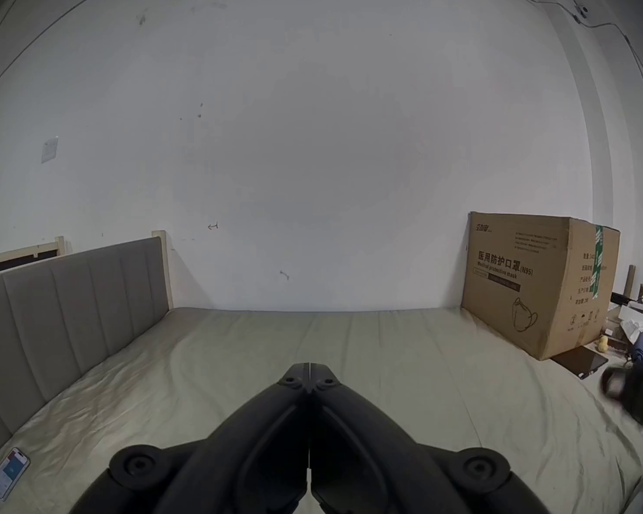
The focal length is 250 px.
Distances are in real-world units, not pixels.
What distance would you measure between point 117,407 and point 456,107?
69.56 inches

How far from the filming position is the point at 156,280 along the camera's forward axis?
37.41 inches

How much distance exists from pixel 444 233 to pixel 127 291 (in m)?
1.408

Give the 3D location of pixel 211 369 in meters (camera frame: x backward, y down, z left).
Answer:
(-0.623, 0.325, 0.314)

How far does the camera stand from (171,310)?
103.7cm

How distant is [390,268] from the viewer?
3.750 feet

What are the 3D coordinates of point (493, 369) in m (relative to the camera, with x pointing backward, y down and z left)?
(-0.603, 0.348, -0.540)

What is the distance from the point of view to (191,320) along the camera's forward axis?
95.0cm

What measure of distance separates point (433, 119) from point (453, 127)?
4.59 inches

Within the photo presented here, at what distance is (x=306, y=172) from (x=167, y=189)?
67.7 cm

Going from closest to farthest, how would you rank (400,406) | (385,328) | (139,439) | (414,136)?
(139,439) → (400,406) → (385,328) → (414,136)

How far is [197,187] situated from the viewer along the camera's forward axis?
3.369 ft

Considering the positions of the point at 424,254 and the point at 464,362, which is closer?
the point at 464,362

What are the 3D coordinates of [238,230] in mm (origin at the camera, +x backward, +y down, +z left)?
(-1073, -123, 376)

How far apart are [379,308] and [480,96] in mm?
1302

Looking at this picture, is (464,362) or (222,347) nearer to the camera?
(464,362)

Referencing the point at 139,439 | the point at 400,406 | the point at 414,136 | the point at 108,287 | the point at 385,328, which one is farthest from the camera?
the point at 414,136

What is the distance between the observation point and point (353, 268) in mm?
1132

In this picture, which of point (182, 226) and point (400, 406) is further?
point (182, 226)

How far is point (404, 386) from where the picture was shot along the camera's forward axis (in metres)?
0.579

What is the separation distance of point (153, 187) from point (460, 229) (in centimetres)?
154.2

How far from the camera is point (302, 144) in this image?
1026mm

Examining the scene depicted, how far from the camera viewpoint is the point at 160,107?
0.933 m
